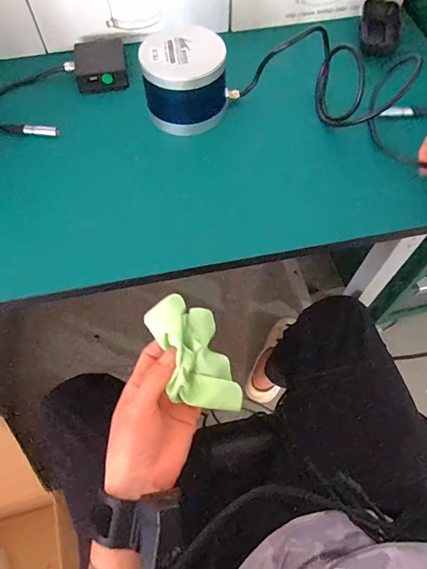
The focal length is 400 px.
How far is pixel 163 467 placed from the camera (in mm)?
342

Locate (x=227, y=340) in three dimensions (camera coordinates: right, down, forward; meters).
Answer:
(0.040, 0.161, 1.151)

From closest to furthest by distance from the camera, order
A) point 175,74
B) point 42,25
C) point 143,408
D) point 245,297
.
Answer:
1. point 143,408
2. point 175,74
3. point 42,25
4. point 245,297

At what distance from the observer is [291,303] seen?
119.5 centimetres

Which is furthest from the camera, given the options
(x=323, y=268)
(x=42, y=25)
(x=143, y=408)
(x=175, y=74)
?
(x=323, y=268)

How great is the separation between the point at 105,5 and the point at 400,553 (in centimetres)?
67.6

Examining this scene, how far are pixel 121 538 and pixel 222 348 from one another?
32.50 inches

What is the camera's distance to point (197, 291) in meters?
1.189

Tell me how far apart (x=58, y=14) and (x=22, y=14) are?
4.5cm

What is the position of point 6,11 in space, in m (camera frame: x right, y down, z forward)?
(-0.270, -0.356, 0.523)

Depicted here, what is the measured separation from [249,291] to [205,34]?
818mm

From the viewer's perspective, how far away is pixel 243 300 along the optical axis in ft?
3.963

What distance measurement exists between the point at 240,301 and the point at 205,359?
84.6 cm

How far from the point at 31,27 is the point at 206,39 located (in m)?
0.260

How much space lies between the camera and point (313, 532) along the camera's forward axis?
1.302 ft

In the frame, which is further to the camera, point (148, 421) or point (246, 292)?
point (246, 292)

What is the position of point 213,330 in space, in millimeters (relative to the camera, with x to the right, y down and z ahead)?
(0, 44, 387)

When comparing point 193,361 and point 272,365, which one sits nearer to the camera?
point 193,361

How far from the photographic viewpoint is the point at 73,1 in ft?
1.734

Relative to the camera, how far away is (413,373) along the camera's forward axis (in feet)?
3.551

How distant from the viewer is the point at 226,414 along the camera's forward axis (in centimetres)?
103.6

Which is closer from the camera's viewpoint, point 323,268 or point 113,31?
point 113,31

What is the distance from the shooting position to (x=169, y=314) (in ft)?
1.152
